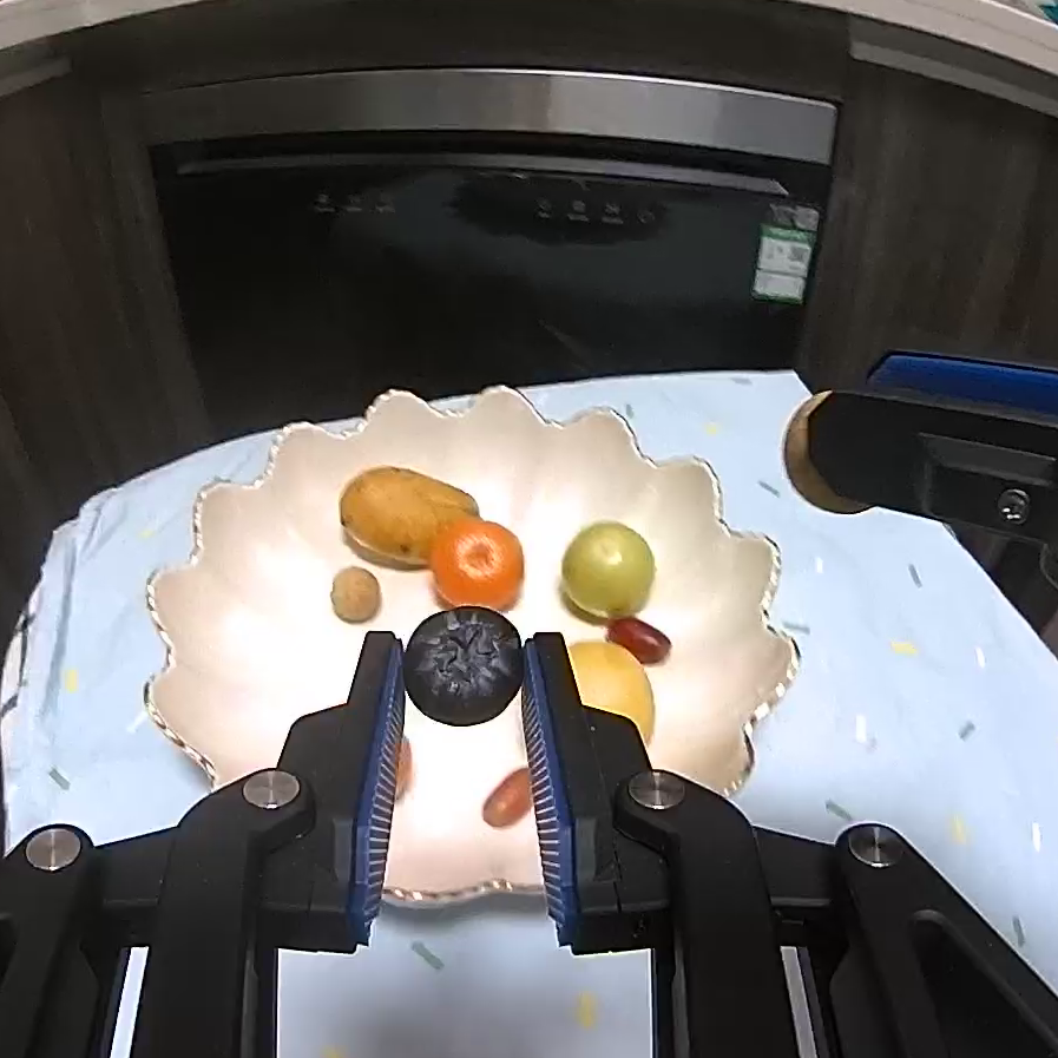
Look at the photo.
- If the camera's view of one object were obstructed by the other after lining them up, which would be getting obstructed, the dark blueberry or the green fruit located at (604, 564)?
[A] the dark blueberry
[B] the green fruit
- [B] the green fruit
- If the camera fired its flash, would the green fruit located at (604, 564) catch more of that light than the dark blueberry?
[A] yes
[B] no
- [B] no
